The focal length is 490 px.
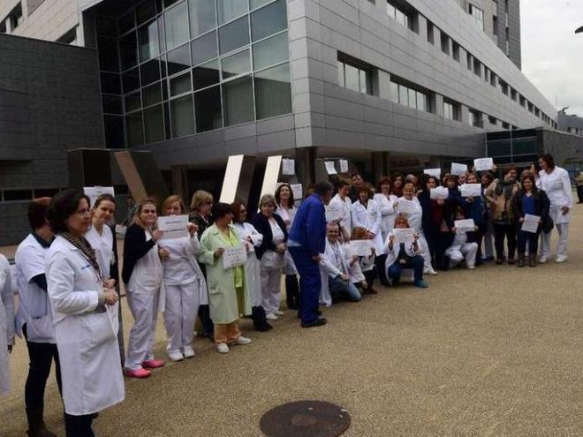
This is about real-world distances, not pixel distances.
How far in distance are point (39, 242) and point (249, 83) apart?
16.0 metres

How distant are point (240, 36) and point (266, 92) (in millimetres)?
2503

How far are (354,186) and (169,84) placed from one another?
15.5 metres

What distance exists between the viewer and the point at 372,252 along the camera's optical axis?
25.2 ft

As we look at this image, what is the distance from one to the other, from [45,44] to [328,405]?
73.6ft

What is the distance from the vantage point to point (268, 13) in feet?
58.3

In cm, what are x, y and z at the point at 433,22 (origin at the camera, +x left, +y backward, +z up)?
(-800, -2831, 1114)

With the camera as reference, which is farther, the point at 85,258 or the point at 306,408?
the point at 306,408

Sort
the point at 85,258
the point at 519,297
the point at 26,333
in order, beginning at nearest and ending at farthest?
the point at 85,258 → the point at 26,333 → the point at 519,297

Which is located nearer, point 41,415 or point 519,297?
point 41,415

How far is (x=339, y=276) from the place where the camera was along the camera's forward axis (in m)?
7.03

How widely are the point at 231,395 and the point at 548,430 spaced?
236cm

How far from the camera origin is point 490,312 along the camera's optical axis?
6288 mm

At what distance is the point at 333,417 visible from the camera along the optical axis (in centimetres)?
369

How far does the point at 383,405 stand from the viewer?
12.6 feet

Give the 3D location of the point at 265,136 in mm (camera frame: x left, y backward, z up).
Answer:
(1002, -18321, 3101)

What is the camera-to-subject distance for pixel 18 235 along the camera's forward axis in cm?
1996

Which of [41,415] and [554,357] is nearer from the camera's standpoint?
[41,415]

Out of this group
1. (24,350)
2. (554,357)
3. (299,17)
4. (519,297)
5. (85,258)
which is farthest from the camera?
(299,17)

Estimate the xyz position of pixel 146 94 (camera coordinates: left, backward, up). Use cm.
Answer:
(701, -2295, 596)

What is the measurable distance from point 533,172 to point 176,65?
16291 mm

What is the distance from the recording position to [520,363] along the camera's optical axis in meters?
4.56

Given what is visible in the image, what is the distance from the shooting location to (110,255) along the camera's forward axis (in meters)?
4.36
